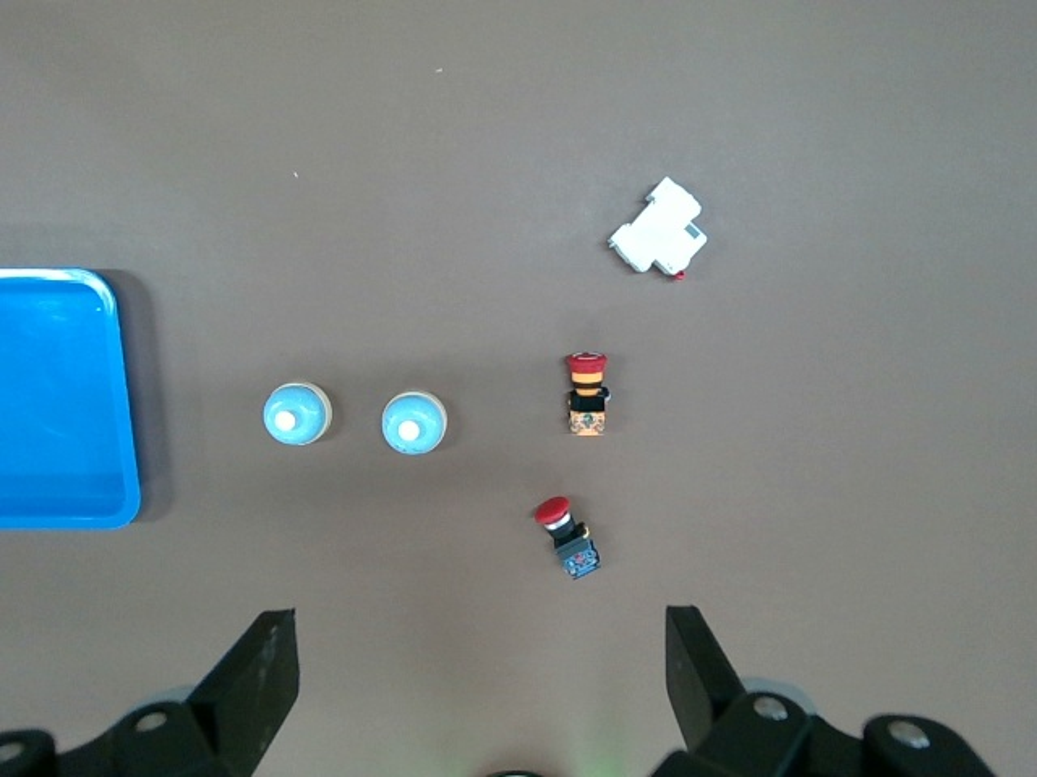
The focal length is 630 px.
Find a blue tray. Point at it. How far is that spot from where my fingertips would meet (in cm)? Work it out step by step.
Where the fingertips would meet: pixel (480, 619), depth ≈ 16.4 cm
Blue tray: pixel (67, 397), depth ≈ 64.3 cm
Ahead = object depth − fingertip depth = 64.3 − 16.4 = 47.9 cm
Right of the fingertips ≈ -46.0 cm
Down from the fingertips ≈ -5.3 cm
Distance = √(ahead² + right² + down²) = √(47.9² + (-46.0)² + (-5.3)²) = 66.6 cm
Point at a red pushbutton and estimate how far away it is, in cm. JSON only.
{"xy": [567, 538], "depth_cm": 63.0}
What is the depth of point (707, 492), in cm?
64.4
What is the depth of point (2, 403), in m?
0.645
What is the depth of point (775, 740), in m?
0.096
